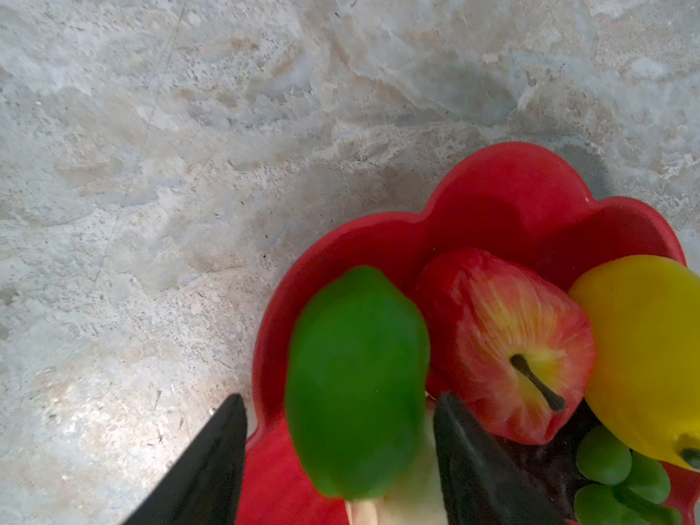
Suppose the blurred lime stays put and the apple is blown toward it. Would the apple drift to the right in the photo?
=> no
A person faces the camera. To push the blurred lime toward the lemon, which way should they slide it, their left or right?
=> left
One statement says the apple is right of the image centre; another says it is left. Which should be rejected, the first or the second?
=> the second
On a round trip from its current spot to the lemon and back, does the gripper's return leg head left in the camera view?
=> yes
